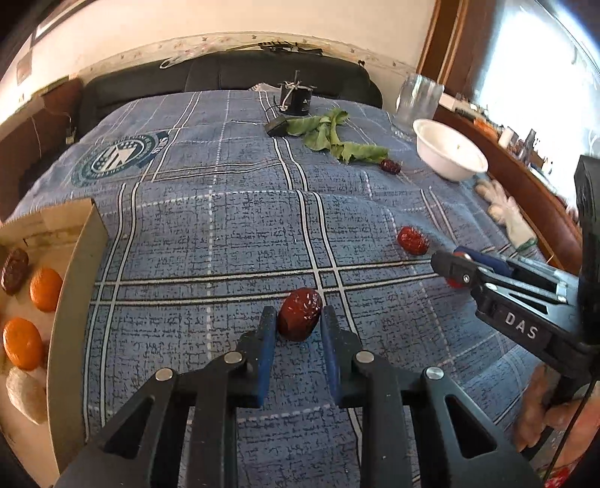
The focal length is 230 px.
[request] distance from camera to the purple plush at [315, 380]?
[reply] Purple plush not found.
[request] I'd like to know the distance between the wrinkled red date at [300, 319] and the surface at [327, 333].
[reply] 22 mm.
